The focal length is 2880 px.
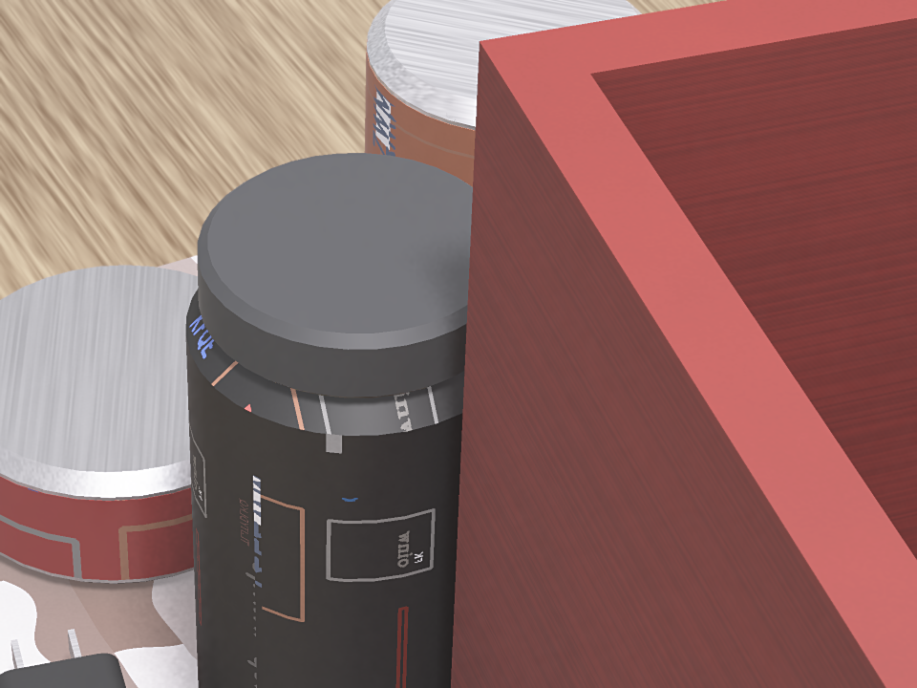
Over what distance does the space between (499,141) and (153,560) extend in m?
0.236

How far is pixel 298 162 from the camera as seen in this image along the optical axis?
54.9cm

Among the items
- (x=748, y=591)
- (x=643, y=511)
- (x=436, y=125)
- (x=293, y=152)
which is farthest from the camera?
(x=293, y=152)

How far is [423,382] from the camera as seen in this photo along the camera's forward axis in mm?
518

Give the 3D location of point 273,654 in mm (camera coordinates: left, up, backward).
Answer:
(36, -60, -559)

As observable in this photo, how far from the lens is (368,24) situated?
78.82 inches

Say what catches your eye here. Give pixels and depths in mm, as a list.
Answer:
- jar [329,424]: 519 mm

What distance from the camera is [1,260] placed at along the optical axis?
5.847 ft

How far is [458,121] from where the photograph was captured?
62.1 cm

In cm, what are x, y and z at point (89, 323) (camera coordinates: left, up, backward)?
(8.9, 0.5, -69.5)

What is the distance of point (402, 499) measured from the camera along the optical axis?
0.531m

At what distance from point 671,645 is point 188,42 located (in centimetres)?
158.6

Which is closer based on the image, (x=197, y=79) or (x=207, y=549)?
(x=207, y=549)

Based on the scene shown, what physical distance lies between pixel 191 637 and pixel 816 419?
0.299 metres

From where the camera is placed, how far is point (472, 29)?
64.2 centimetres

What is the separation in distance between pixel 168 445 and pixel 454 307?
162 millimetres

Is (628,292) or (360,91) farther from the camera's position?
(360,91)

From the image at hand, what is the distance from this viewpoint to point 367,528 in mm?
534
